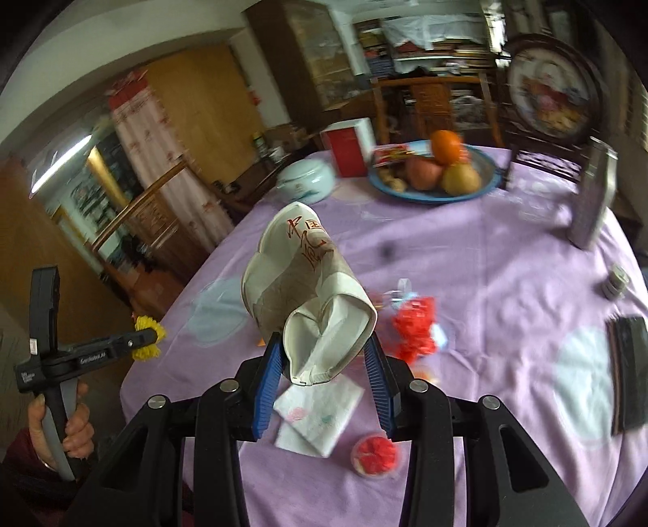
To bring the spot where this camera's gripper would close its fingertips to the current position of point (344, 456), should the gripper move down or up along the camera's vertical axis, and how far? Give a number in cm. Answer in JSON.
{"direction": "down", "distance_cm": 15.2}

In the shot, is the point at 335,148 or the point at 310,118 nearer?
the point at 335,148

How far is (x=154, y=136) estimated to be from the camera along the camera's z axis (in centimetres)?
125.1

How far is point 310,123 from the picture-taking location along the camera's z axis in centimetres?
207.7

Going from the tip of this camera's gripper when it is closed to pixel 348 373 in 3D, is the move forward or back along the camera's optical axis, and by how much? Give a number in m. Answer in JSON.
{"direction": "forward", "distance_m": 0.150}

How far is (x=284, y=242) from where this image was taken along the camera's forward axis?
5.61 inches

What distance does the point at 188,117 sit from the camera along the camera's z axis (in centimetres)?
147.9

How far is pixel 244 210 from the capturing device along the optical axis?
0.901m

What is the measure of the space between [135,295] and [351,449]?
31.17 inches

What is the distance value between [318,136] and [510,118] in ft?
4.515

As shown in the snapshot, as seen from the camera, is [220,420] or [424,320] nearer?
[220,420]

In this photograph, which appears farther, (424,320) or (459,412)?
(424,320)

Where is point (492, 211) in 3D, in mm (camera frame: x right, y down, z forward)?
(310, -122, 378)

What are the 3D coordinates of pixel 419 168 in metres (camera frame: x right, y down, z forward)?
(0.187, -0.215, 0.440)

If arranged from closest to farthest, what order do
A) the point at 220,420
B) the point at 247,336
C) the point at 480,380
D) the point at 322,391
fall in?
1. the point at 220,420
2. the point at 480,380
3. the point at 322,391
4. the point at 247,336

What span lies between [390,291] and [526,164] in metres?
0.437

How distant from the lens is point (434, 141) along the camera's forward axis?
1.283 ft

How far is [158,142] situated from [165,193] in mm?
403

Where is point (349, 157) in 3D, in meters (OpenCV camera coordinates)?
(0.059, -0.294, 0.564)

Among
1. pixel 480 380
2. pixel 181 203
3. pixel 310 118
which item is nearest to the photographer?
pixel 480 380

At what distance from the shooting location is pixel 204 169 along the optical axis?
5.750 ft

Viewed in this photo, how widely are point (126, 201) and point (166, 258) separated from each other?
3.058 metres

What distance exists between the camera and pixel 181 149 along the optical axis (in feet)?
4.754

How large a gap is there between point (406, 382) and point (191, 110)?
227.0cm

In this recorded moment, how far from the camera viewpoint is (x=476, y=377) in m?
0.222

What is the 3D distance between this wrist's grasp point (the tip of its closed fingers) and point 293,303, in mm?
29

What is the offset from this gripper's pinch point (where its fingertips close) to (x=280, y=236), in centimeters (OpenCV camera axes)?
(-2.8, -6.0, 1.5)
